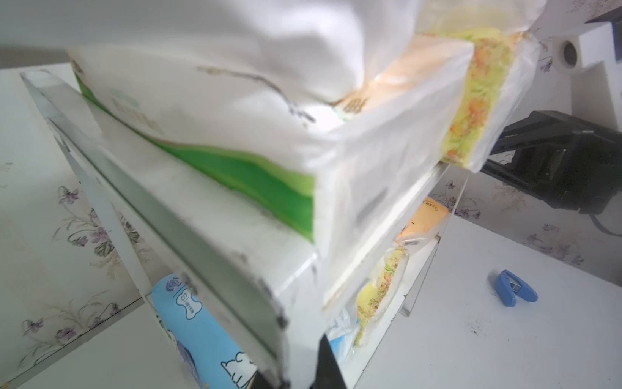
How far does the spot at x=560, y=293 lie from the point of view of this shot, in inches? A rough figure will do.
Approximately 19 in.

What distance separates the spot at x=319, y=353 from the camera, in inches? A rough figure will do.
Depth: 3 in.

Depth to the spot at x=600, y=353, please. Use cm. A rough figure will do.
Depth: 40 cm.

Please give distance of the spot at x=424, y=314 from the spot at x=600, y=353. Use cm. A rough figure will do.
That's roughly 25 cm.

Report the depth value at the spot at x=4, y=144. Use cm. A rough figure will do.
Depth: 26 cm.

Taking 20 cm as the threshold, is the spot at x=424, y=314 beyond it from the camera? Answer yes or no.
yes

